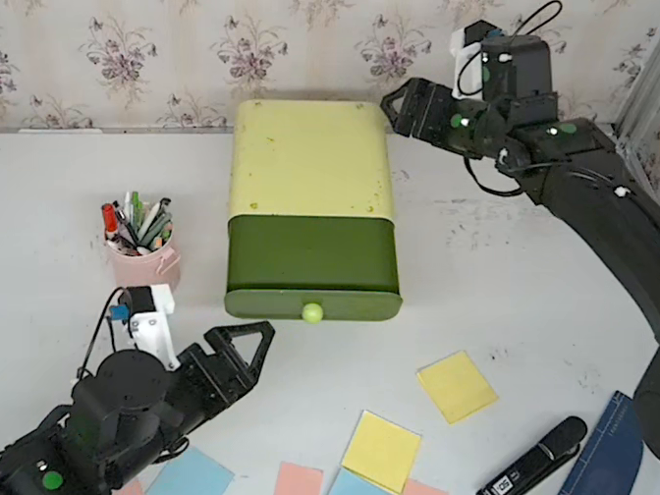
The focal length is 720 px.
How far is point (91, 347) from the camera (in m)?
0.56
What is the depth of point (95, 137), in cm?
124.7
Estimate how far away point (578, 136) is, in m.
0.65
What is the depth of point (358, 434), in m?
0.89
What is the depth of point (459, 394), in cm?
93.2
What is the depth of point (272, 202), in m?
0.84
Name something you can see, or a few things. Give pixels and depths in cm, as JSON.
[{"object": "pens in cup", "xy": [131, 224], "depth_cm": 98.2}]
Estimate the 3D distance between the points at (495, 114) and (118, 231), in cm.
50.7
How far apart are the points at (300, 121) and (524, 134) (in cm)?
33.2
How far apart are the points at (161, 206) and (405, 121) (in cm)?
34.8
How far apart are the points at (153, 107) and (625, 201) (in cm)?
82.2
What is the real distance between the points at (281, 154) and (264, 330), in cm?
26.2
